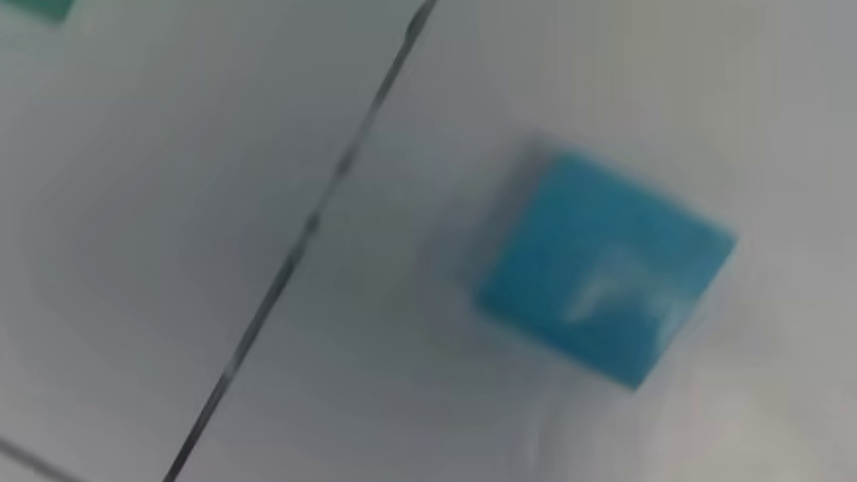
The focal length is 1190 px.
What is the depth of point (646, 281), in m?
0.253
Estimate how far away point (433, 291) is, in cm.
29.2
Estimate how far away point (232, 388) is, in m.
0.301
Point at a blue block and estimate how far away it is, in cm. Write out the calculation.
Location: (607, 267)
Edge pixels: (514, 220), (684, 319)
Size in the image = sqrt((684 - 514)**2 + (319 - 220)**2) = 197 px
True size ~ 4.2 cm
Distance = focal length * true size / size in the image = 1190 * 4.2 / 197 = 25.4 cm
